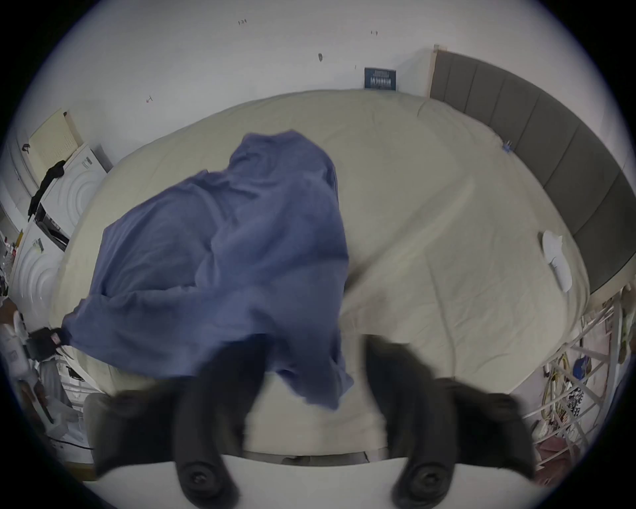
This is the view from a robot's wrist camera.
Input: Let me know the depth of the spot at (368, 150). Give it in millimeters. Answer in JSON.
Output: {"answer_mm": 332}
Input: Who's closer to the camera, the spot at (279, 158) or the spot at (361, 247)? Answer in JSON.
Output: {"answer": "spot at (361, 247)"}
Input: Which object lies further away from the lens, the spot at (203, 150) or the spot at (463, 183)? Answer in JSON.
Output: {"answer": "spot at (203, 150)"}
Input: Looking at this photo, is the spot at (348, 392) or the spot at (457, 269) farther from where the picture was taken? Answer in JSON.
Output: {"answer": "spot at (457, 269)"}
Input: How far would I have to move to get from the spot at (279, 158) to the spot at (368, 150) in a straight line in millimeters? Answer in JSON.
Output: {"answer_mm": 175}
